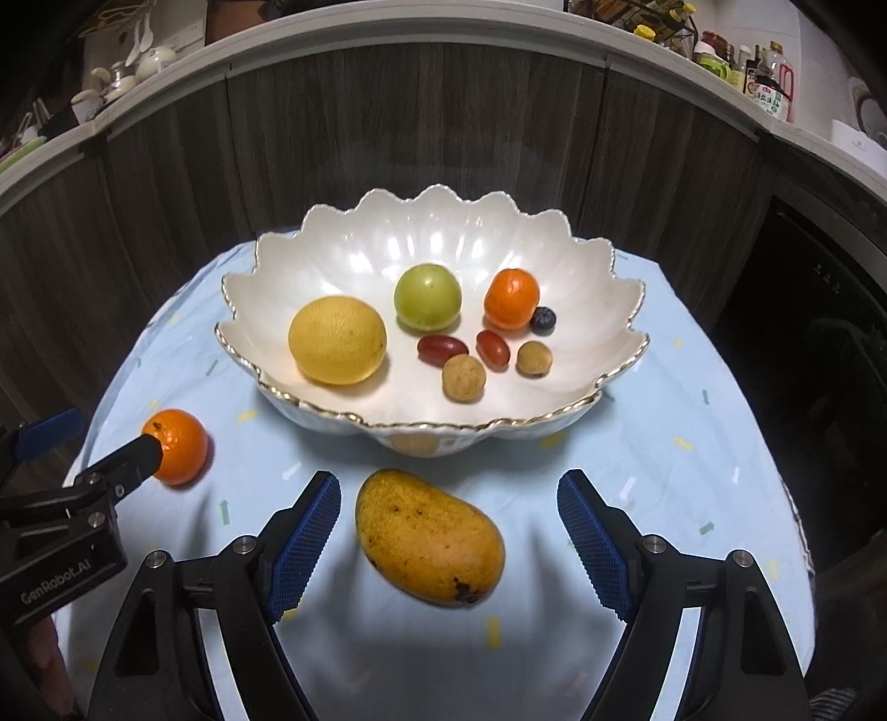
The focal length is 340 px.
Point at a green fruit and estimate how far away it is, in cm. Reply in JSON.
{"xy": [427, 297], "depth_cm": 22.1}
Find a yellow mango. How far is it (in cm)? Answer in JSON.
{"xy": [430, 536], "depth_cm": 12.4}
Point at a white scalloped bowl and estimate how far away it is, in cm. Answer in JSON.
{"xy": [333, 255], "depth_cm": 27.7}
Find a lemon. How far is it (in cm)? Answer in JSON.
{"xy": [337, 340], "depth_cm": 17.4}
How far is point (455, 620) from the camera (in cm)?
12.5
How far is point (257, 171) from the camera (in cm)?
42.3
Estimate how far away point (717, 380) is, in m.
0.222
